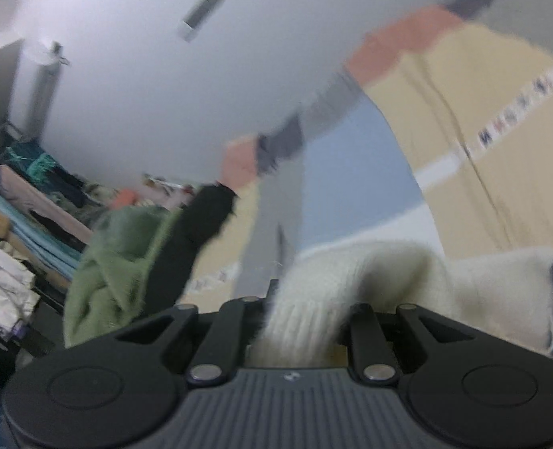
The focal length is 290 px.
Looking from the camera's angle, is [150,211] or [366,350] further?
[150,211]

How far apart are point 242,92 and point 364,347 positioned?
1.71 metres

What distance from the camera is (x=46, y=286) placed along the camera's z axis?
1239mm

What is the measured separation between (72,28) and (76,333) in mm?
1821

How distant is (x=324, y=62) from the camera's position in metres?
1.40

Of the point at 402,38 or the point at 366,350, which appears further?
the point at 402,38

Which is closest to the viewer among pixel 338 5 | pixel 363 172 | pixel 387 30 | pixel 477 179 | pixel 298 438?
pixel 298 438

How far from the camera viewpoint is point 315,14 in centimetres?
122.0

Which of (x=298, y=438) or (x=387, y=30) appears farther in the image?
(x=387, y=30)

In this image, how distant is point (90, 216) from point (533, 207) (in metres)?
2.11

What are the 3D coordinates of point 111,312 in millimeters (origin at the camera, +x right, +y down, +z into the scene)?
(-405, 215, 620)

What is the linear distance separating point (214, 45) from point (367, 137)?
1392 mm

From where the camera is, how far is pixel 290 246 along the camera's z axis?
1.264 ft

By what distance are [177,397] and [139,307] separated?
66.4 cm

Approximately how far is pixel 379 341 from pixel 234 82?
66.83 inches

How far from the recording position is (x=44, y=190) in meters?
1.42

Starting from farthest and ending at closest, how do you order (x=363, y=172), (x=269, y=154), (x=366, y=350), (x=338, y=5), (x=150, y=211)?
(x=338, y=5), (x=150, y=211), (x=269, y=154), (x=363, y=172), (x=366, y=350)

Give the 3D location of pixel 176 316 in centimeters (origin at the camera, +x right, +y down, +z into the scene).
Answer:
(-3.1, 2.8, 8.4)

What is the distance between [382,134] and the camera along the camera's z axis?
13.95 inches

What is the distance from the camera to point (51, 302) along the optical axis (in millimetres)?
1254

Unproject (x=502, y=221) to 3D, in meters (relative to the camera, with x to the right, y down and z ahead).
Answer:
(0.166, -0.001, 0.172)

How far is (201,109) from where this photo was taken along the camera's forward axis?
1.65m

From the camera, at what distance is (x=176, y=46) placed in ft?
4.51
